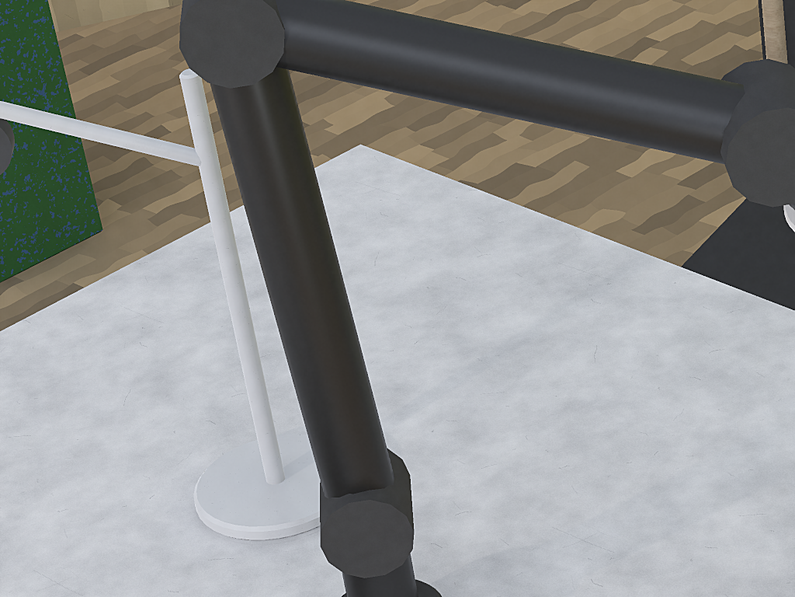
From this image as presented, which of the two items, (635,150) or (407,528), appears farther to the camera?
(635,150)

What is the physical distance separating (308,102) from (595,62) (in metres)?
3.180

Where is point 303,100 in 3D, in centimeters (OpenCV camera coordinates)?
(-18.0, -38.0, 468.2)

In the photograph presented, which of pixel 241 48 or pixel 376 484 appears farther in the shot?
pixel 376 484

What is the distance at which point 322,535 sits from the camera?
5.652ft

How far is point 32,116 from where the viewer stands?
183.6cm

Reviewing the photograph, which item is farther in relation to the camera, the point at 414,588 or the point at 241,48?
the point at 414,588

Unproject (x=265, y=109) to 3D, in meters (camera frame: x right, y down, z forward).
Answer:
(-0.085, -0.122, 1.572)

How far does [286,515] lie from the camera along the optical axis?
1.965m

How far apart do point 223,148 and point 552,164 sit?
2.148 ft

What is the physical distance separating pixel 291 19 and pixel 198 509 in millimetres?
587

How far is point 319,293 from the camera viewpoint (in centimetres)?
164.1

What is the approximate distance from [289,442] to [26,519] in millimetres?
229

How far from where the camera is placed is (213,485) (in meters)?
2.020

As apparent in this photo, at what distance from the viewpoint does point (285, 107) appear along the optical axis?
1.580m

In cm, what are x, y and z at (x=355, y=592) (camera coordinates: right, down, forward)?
(-3.0, 21.4, 176.9)

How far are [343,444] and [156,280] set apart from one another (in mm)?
717

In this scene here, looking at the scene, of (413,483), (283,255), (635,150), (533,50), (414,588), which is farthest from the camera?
(635,150)

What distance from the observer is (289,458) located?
2038 mm

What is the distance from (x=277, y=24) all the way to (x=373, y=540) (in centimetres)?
40.0

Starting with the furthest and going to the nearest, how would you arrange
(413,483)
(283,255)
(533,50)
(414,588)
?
(413,483)
(414,588)
(283,255)
(533,50)

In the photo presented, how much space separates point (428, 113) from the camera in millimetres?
4546

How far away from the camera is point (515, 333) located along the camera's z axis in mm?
2186
